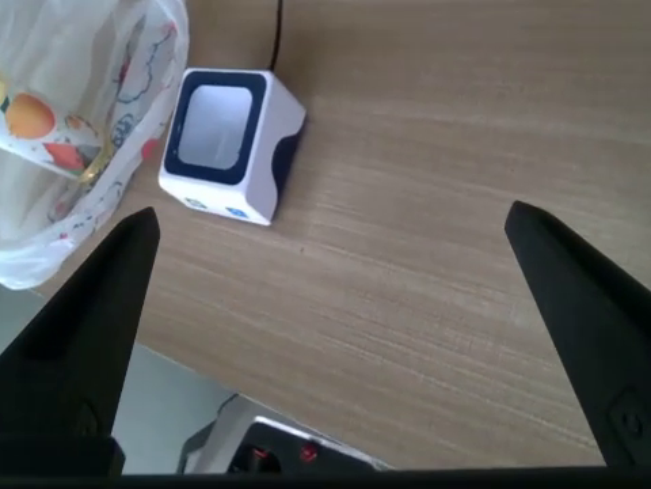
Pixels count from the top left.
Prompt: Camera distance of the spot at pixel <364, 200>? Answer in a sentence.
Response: Looking through the camera, the spot at pixel <364, 200> is about 36.6 cm away.

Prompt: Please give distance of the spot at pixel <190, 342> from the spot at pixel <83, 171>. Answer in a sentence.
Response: The spot at pixel <83, 171> lies at a distance from the spot at pixel <190, 342> of about 23.7 cm.

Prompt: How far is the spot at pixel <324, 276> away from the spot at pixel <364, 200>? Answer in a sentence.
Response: Taking depth into account, the spot at pixel <324, 276> and the spot at pixel <364, 200> are 7.0 cm apart.

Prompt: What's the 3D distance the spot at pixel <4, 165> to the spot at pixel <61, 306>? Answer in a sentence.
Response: The vector from the spot at pixel <4, 165> to the spot at pixel <61, 306> has a length of 49.9 cm.

